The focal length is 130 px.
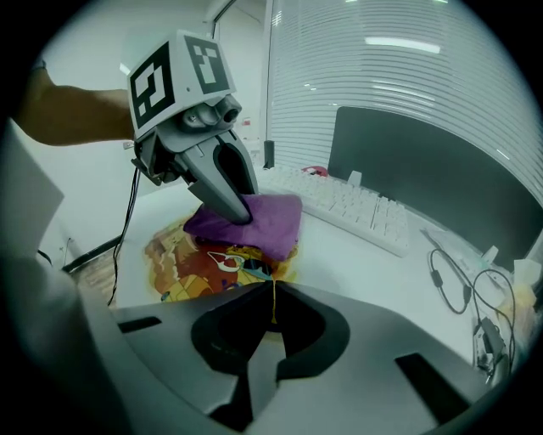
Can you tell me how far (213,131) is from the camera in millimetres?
110

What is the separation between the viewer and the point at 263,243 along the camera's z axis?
132mm

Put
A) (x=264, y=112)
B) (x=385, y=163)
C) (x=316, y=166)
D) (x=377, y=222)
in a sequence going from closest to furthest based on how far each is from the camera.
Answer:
(x=377, y=222) → (x=385, y=163) → (x=316, y=166) → (x=264, y=112)

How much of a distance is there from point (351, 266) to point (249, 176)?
6.77 inches

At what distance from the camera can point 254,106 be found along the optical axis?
1316mm

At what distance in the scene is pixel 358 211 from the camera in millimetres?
196

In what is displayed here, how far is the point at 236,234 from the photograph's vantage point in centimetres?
14.9

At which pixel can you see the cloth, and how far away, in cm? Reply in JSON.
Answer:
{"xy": [259, 223], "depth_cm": 14.3}

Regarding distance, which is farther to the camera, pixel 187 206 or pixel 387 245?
pixel 187 206

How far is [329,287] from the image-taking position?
0.117 meters

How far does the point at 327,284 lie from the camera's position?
0.394ft

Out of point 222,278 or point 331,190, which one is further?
point 331,190

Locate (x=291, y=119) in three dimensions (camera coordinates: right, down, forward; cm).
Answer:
(8.2, -43.0, 48.6)

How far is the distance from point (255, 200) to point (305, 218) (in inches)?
4.27

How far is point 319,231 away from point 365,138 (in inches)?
13.19

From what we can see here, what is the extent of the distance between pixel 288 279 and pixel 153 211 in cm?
31.0

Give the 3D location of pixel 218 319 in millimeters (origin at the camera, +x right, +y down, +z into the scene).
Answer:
(-23, 45, 44)

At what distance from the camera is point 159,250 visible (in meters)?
0.143
